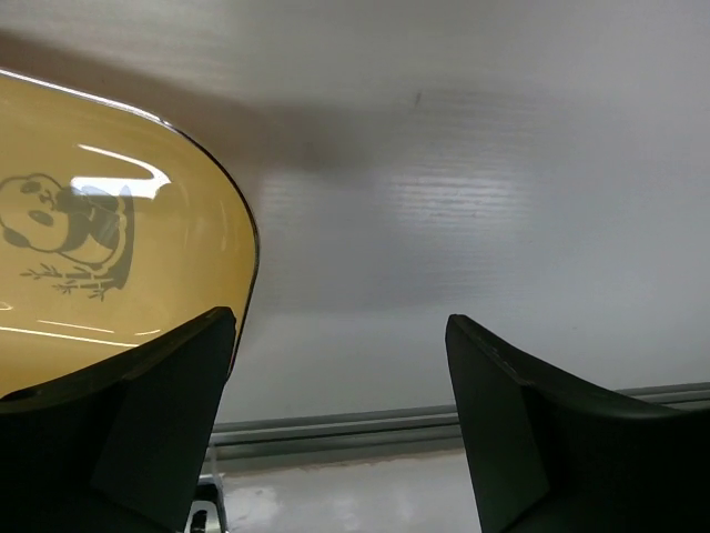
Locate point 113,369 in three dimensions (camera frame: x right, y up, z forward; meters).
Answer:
(-0.051, -0.021, 0.091)

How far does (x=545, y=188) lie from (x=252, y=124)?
0.130 metres

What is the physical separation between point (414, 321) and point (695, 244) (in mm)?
156

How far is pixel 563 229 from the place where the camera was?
8.29 inches

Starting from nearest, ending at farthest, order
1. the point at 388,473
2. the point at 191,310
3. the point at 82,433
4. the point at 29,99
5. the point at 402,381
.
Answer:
the point at 82,433
the point at 29,99
the point at 191,310
the point at 402,381
the point at 388,473

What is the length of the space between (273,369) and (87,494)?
0.162m

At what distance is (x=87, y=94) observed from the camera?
143 mm

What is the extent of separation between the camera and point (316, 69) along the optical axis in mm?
153

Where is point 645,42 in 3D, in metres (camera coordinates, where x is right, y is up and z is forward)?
(0.112, 0.088, 0.166)

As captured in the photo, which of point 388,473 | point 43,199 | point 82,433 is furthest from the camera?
point 388,473

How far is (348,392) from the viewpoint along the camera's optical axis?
9.98 inches

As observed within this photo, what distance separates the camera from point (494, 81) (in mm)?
165

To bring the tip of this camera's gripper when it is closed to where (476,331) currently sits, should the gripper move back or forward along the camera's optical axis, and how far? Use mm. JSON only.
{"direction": "back", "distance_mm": 29}

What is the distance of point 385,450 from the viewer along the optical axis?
29.1 cm

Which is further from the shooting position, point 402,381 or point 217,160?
point 402,381

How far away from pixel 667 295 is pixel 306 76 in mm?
236

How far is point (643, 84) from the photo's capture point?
0.576 ft

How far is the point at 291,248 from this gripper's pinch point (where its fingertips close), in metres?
0.055

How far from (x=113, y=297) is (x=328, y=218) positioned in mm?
100

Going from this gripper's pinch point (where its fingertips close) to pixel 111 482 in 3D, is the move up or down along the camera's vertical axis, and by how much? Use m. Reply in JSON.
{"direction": "down", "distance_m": 0.021}

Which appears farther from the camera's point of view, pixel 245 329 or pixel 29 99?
pixel 245 329

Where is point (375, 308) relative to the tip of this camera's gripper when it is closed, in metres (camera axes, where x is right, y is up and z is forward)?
(0.016, -0.002, 0.070)

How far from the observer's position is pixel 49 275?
17.9cm

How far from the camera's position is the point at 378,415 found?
0.271 meters

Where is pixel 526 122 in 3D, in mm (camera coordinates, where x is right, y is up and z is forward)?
(70, 60, 177)

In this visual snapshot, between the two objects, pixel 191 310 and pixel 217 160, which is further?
pixel 191 310

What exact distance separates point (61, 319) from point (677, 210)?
11.67 inches
